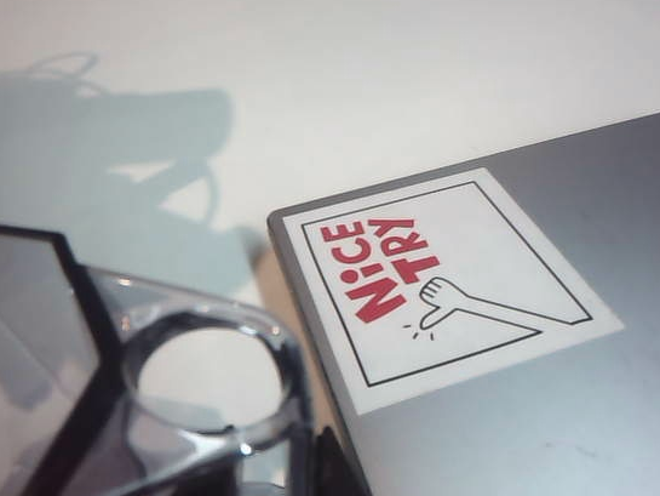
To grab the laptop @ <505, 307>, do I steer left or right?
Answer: right
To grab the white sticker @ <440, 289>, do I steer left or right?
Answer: right
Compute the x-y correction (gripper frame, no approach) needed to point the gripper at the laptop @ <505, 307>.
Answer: 0.066 metres right and 0.036 metres down
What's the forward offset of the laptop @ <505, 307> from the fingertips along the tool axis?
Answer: about 0.083 metres
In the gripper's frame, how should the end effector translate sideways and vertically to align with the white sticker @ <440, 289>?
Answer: 0.045 metres right and 0.035 metres down
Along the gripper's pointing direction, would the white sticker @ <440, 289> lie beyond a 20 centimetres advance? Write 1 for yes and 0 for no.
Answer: 0
